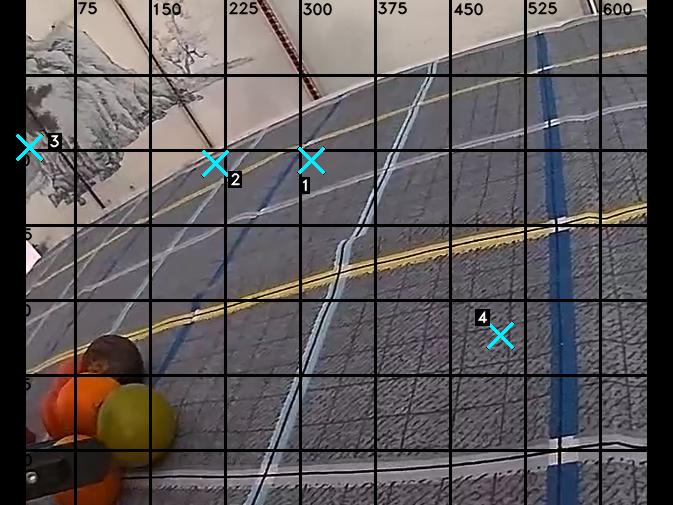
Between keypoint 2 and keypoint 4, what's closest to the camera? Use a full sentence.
Checking keypoint 2 against keypoint 4, the one with less depth is keypoint 4.
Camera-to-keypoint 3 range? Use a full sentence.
The estimated depth of keypoint 3 from the camera is 154.9 centimeters.
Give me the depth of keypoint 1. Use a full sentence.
In camera coordinates, keypoint 1 has a depth of 43.4 centimeters.
